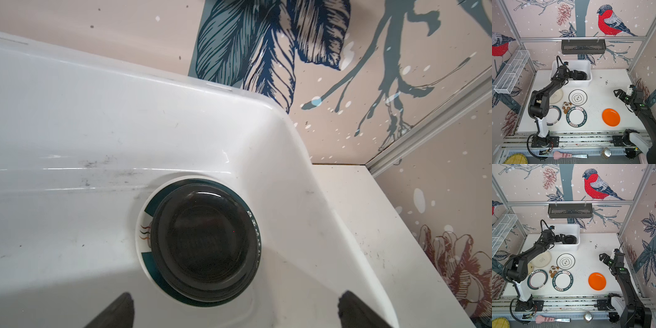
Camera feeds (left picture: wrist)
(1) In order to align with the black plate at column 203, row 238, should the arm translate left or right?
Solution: Left.
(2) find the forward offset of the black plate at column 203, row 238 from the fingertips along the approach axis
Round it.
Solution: About 17 centimeters.
